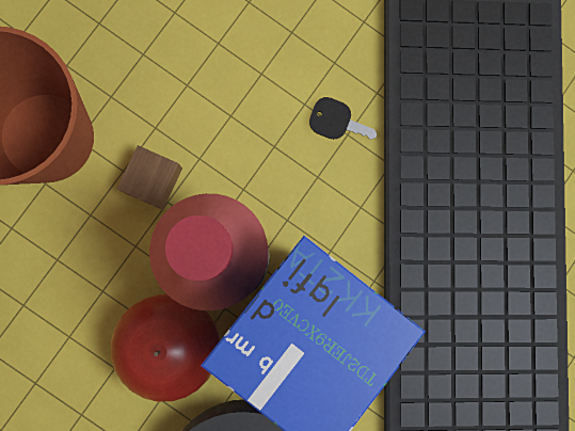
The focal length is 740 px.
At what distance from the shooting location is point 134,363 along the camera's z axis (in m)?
0.455

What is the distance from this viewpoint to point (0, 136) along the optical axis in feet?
1.705

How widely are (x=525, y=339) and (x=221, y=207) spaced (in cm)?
25.2

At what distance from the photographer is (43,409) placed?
51.1 cm

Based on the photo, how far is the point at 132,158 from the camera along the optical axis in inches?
19.77

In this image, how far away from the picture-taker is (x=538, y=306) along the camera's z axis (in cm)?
50.6

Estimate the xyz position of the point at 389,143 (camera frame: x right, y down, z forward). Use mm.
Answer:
(72, -51, 517)

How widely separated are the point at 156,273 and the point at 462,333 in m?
0.228

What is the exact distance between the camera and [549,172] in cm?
51.4

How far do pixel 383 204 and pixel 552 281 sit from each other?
13.1 cm

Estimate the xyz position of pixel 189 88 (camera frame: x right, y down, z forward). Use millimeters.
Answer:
(-70, -91, 531)

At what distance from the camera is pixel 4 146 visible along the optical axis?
521 mm

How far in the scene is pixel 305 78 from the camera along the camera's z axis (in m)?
0.533

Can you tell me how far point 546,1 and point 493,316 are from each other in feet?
0.763

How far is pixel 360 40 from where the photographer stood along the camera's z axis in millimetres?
536

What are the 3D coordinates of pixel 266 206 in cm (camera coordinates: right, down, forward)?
(-1.5, -0.6, 52.5)
